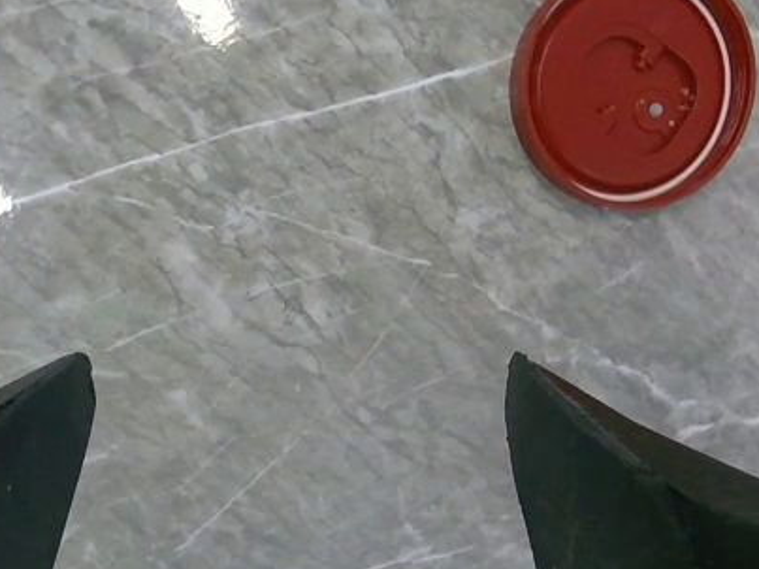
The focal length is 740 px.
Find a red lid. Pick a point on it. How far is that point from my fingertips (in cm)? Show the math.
Where the fingertips would meet: at (294, 374), depth ≈ 14.9 cm
Red lid: at (635, 59), depth ≈ 35.6 cm
Forward = object depth - fingertip depth = 35.6 - 14.9 = 20.7 cm
Right of the fingertips ≈ 15.7 cm
Down from the fingertips ≈ -12.6 cm
Straight-line distance = sqrt(forward^2 + right^2 + down^2) = sqrt(20.7^2 + 15.7^2 + (-12.6)^2) = 28.9 cm
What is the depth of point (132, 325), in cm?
34.8
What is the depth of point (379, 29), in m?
0.344
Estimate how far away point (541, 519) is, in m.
0.123
